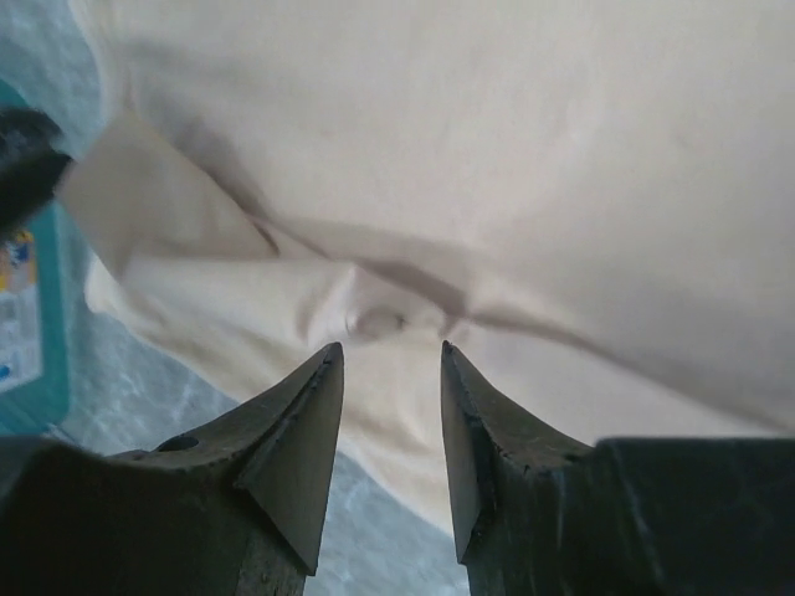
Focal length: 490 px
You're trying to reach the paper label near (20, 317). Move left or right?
Confirmed: left.
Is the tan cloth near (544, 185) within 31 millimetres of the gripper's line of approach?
No
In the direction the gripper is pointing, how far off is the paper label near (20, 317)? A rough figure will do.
13 centimetres along the approach axis.
